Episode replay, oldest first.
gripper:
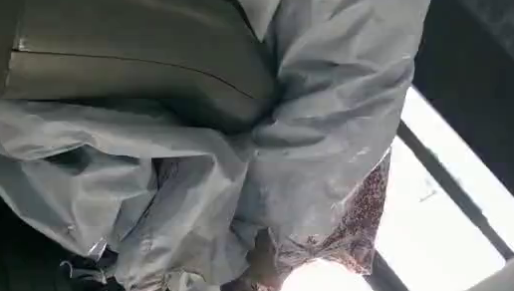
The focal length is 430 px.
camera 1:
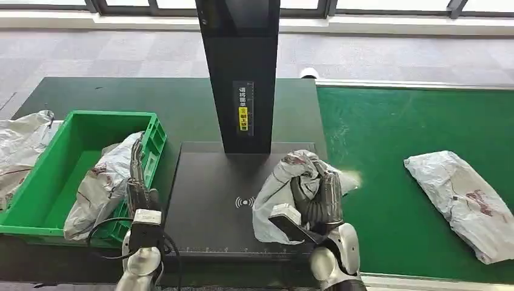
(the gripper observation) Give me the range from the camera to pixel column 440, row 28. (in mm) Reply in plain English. Pixel column 440, row 28 sits about 266 millimetres away.
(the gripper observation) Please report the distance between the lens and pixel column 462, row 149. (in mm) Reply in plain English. Maybe 277 millimetres.
